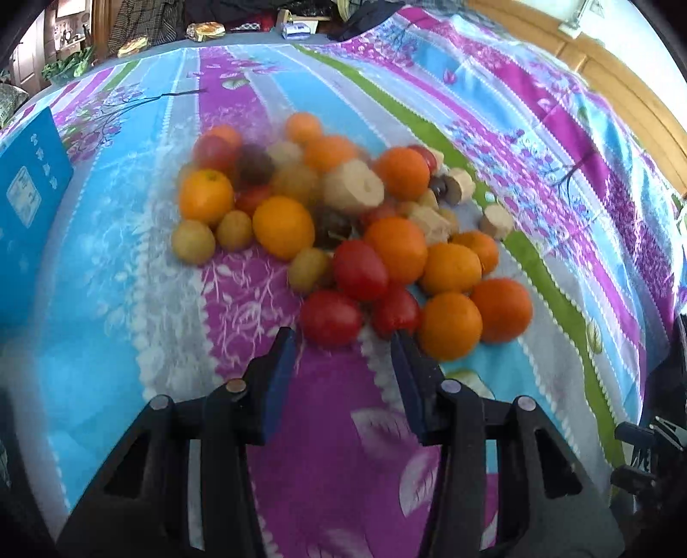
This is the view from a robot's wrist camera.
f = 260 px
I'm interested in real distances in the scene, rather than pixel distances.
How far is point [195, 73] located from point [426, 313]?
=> about 49.0 centimeters
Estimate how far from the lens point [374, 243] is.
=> about 13.9 centimeters
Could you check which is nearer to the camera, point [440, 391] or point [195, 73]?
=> point [440, 391]
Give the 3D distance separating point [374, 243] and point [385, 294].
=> about 2.8 centimeters
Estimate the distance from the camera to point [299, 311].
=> about 13.6 centimeters
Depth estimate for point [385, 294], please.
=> about 13.2 centimeters
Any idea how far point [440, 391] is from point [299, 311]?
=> about 8.4 centimeters
